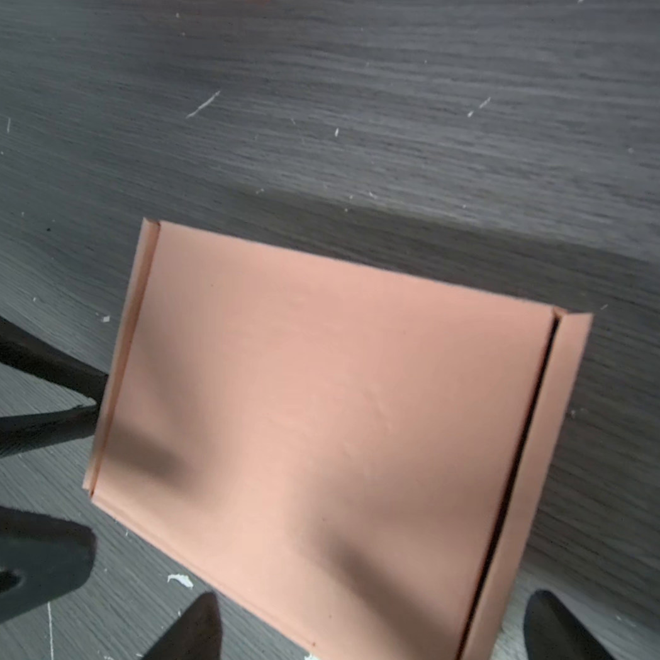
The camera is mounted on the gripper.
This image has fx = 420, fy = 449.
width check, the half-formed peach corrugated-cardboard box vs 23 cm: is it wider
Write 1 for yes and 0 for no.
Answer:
0
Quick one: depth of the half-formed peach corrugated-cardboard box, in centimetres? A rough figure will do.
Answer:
12 cm
